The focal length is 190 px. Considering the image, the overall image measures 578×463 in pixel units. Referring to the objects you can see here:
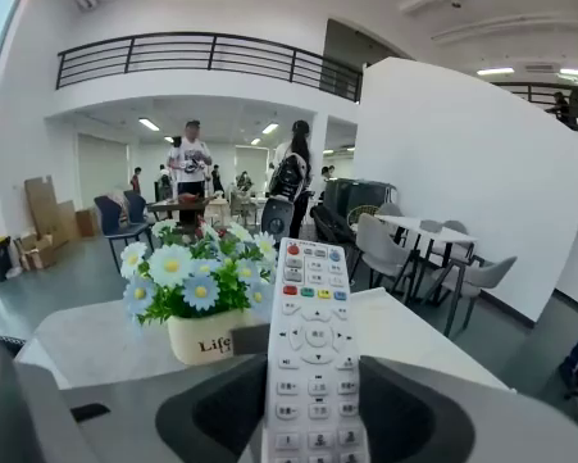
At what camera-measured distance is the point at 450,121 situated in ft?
6.947

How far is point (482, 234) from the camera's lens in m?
1.780

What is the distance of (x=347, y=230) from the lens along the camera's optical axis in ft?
7.118

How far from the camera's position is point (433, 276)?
4.387 feet

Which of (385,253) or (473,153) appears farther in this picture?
(473,153)

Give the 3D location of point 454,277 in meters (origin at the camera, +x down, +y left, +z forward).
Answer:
(0.325, -1.296, 1.174)

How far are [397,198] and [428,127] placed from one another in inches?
50.33

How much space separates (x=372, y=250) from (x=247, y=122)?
202.28 inches

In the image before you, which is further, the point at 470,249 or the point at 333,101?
the point at 333,101

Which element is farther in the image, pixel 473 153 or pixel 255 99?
pixel 255 99

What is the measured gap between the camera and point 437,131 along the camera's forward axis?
2331 millimetres

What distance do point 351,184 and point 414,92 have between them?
199.8 cm

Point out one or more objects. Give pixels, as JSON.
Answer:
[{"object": "pale desk", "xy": [90, 336]}, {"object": "white remote control", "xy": [312, 307]}]

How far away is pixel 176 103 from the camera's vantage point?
135.48 inches

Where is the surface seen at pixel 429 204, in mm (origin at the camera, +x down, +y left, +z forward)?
(-478, -2124, 2527)

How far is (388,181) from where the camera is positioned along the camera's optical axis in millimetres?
3308

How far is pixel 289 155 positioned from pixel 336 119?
303.3cm

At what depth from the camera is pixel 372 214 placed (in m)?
2.715
